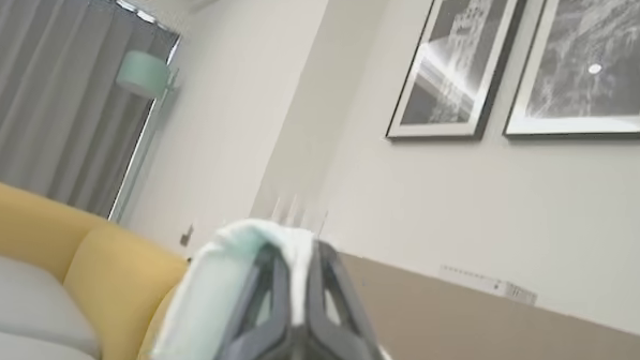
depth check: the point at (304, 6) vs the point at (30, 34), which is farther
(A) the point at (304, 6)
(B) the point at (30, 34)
B
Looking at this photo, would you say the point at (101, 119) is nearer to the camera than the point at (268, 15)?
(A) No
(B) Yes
A
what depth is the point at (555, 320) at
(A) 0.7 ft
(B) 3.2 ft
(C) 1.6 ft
B
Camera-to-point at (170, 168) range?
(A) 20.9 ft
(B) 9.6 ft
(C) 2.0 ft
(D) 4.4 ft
B
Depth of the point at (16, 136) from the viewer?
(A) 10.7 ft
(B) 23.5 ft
A
